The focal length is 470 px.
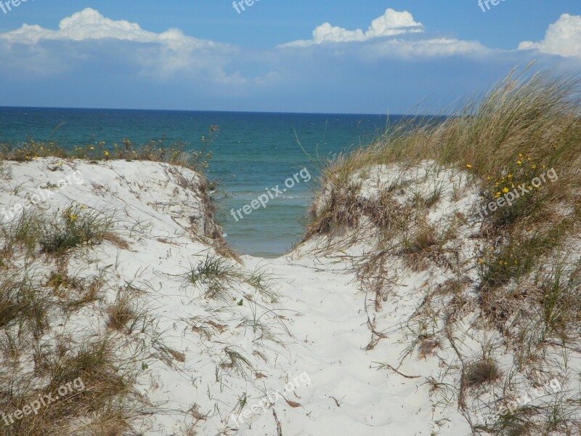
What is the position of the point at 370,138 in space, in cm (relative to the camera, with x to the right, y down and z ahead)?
(138, -136, 805)

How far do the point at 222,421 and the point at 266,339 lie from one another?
35.5 inches

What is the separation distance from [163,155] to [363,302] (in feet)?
14.7

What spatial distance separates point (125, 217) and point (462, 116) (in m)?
4.66

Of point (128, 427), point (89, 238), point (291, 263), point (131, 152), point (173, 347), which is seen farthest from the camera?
point (131, 152)

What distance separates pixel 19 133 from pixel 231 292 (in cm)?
3669

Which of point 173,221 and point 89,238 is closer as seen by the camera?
point 89,238

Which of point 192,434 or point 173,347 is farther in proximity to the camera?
point 173,347

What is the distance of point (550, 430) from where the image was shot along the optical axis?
118 inches

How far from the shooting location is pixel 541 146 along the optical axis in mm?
5492

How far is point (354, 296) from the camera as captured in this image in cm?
491

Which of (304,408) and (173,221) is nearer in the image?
(304,408)

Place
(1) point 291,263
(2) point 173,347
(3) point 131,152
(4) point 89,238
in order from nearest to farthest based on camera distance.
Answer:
(2) point 173,347, (4) point 89,238, (1) point 291,263, (3) point 131,152

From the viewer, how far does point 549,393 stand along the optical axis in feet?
10.6

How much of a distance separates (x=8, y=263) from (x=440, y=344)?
3717mm

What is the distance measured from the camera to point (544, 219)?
4680 mm

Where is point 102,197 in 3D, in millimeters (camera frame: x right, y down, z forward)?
(-2212, -244, 5527)

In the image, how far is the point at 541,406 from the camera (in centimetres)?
316

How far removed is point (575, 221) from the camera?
4.53 meters

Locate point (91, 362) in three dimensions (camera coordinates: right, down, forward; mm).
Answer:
(-1351, 985, 3189)

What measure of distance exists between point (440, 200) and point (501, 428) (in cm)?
285

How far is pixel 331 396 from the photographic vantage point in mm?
3557

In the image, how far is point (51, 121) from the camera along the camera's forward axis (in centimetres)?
5738
